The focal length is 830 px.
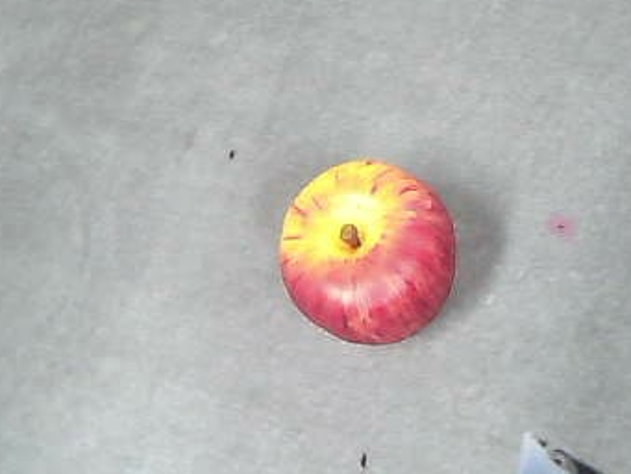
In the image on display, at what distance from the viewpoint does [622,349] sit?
0.349 metres

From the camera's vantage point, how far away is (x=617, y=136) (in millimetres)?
387

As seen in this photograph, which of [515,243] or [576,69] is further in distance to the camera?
[576,69]

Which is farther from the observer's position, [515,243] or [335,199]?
[515,243]

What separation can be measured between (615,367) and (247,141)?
19.9 cm

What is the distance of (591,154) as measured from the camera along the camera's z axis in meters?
0.385

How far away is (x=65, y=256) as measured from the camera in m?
0.410

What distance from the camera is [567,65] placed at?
405 mm

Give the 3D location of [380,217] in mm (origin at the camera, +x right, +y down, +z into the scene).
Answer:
(25, -7, 325)

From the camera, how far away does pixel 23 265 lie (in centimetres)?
41.1

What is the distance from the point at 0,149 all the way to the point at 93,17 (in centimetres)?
9.1

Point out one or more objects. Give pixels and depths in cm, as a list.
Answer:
- apple (369, 250): 32.3 cm

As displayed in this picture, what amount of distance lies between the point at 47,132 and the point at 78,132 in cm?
1.8

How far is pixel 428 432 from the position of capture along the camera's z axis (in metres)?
0.349

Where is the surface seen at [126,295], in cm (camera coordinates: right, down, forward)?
(-9.1, 2.8, 39.6)

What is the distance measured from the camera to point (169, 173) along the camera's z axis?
419mm

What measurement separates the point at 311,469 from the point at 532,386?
9.8 cm

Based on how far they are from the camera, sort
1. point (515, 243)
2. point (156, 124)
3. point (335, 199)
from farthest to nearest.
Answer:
1. point (156, 124)
2. point (515, 243)
3. point (335, 199)
